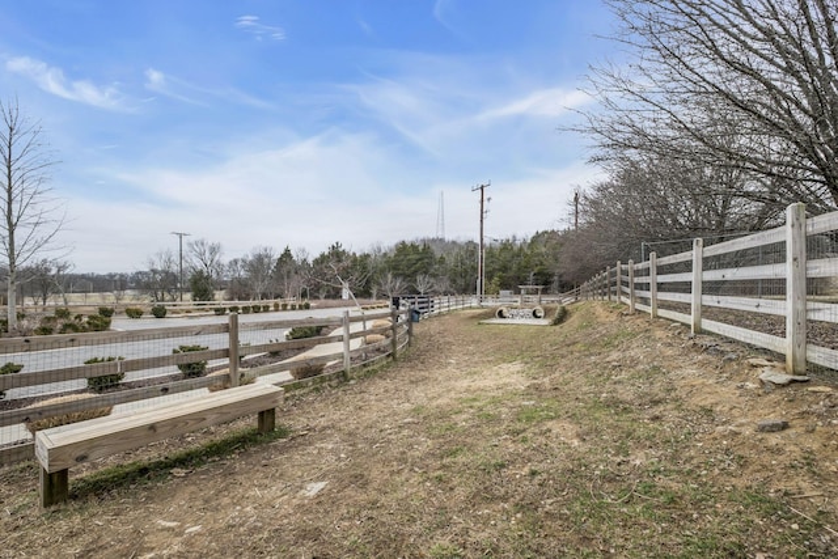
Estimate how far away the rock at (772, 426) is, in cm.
257.4
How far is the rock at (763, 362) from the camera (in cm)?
351.0
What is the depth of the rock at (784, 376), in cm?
305.6
